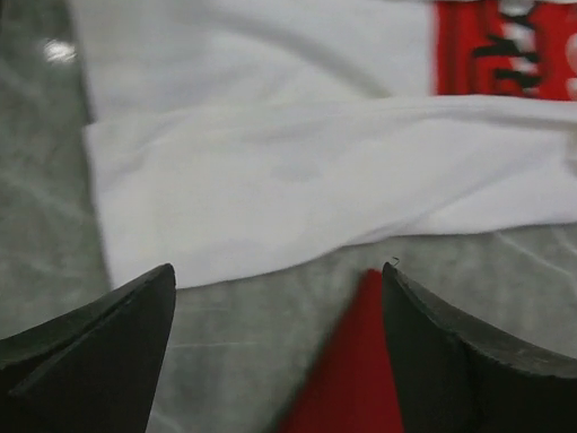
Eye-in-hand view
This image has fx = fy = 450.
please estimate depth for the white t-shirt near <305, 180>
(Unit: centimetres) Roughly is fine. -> 28
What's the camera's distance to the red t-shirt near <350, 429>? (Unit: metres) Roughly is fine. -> 0.29
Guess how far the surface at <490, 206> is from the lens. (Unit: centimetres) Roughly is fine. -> 31
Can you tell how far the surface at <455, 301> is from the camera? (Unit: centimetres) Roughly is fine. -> 33
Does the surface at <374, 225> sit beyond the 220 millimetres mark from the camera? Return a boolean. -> True
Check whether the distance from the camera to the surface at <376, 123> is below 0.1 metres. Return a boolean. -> False
